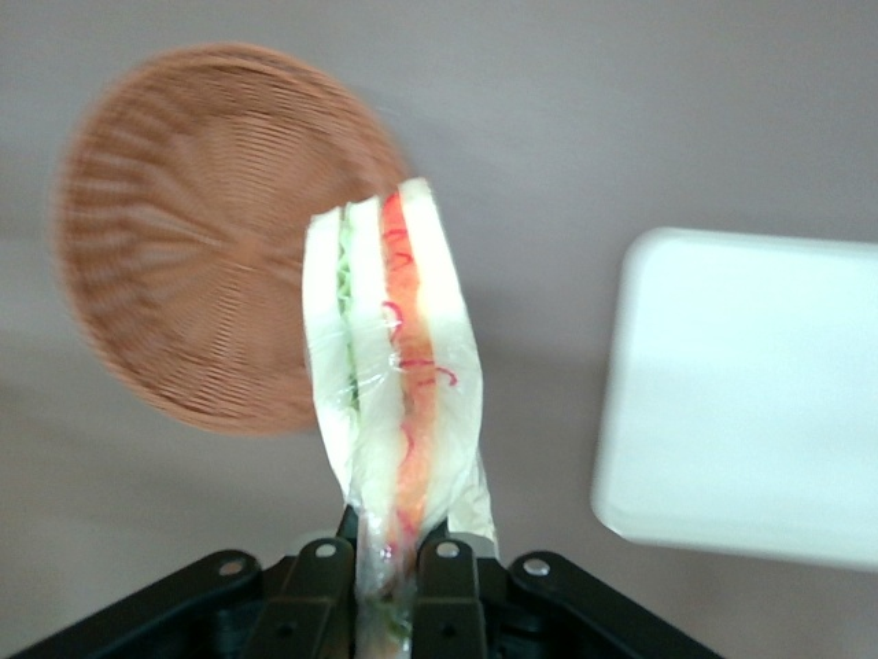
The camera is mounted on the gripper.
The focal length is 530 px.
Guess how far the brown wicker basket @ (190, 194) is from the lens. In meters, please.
0.442 meters
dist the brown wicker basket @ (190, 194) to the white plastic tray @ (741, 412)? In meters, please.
0.499 meters
